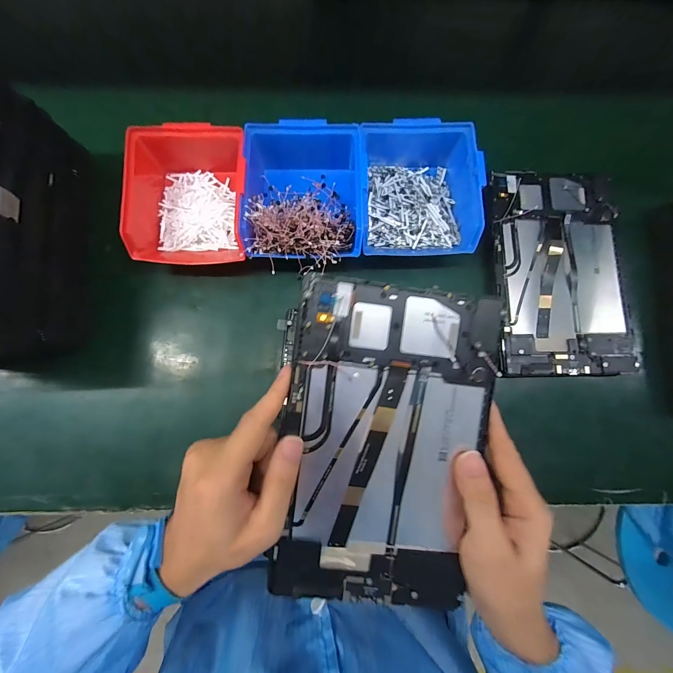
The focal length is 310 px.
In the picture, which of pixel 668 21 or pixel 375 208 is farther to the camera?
pixel 668 21

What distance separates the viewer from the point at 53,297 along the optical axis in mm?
317

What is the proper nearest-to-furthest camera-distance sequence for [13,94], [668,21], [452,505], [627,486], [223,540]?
[223,540], [452,505], [13,94], [627,486], [668,21]

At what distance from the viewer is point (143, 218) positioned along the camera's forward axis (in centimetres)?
33.4

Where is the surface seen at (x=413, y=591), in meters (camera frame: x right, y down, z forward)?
(0.059, 0.195, 0.239)

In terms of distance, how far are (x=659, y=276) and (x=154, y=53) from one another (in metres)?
0.66

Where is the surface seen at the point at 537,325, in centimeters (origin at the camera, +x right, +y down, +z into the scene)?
(22.5, -1.2, 35.0)

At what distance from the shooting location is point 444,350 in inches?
9.18

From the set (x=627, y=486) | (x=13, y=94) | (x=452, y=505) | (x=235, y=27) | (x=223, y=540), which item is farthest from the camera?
(x=235, y=27)

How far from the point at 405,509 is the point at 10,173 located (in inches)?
17.19

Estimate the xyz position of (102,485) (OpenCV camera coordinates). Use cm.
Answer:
(-24.3, 15.5, 32.6)

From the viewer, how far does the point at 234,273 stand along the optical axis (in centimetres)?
37.2

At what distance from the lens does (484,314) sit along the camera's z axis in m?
0.23

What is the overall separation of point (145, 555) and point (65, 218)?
339 millimetres

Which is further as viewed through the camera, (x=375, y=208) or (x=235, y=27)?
(x=235, y=27)

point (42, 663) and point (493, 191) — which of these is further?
point (493, 191)

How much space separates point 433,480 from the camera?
0.24m

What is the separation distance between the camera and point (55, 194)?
32.3 centimetres

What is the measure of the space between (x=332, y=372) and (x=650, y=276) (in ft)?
1.34

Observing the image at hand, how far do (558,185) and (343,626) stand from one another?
0.52 metres

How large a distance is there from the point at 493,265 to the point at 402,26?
543mm

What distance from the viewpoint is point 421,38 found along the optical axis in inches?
23.22

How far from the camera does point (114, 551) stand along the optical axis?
0.24 m
